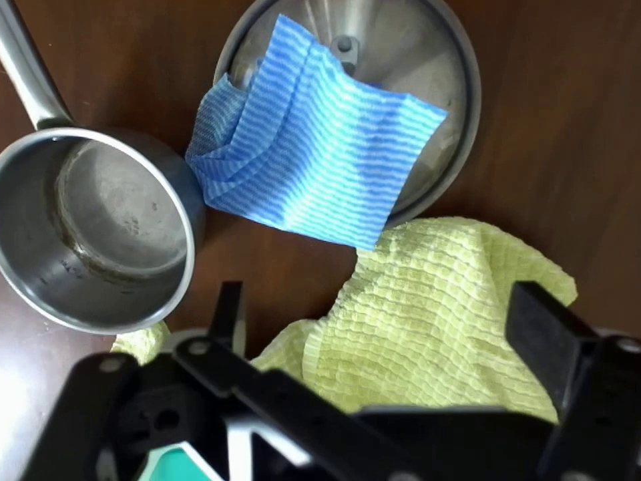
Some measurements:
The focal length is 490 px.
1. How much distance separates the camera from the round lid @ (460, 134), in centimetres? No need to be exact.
37
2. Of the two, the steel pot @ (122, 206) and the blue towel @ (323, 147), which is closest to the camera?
blue towel
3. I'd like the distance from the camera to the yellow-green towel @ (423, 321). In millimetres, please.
371
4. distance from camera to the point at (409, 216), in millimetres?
383
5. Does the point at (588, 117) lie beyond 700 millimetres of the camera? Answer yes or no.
No.
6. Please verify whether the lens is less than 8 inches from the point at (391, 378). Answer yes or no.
No.
